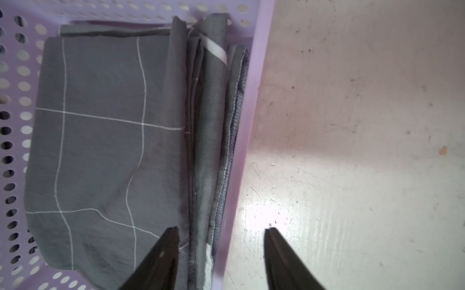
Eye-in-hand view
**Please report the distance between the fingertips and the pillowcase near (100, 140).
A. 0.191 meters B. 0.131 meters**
B

